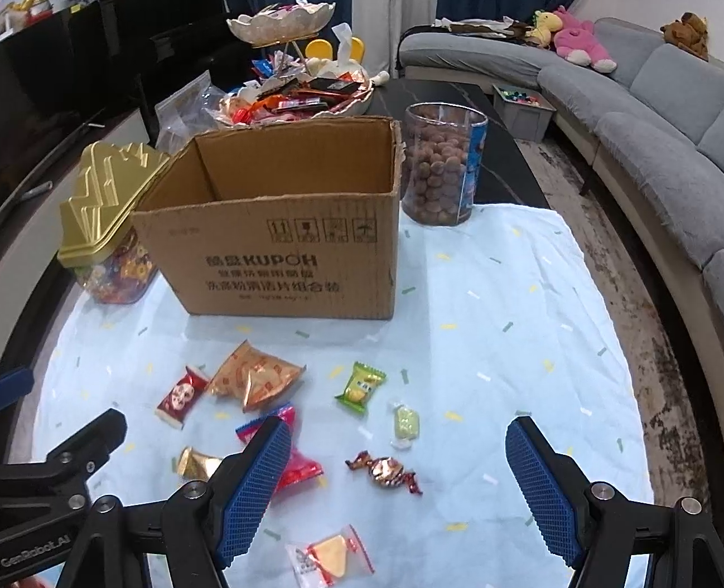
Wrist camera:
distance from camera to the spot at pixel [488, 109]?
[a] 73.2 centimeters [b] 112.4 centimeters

a

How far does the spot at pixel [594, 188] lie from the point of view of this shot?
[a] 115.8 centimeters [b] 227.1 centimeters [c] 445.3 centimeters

a

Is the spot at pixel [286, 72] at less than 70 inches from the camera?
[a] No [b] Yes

b

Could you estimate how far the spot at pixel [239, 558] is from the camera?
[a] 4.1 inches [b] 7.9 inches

b

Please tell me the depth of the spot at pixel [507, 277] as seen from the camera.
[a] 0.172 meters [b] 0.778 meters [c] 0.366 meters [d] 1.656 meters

c

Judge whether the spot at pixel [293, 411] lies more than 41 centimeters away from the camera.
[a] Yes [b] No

b

